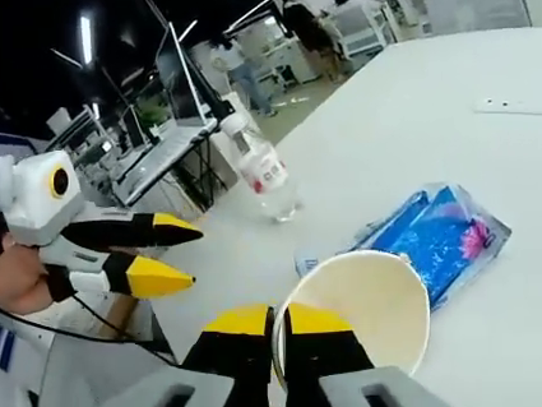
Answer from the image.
(1) How wide should I open the fingers to get around the bottle?
Solution: 2.2 in.
(2) Next: overall length of the bottle.
Solution: 6.8 in.
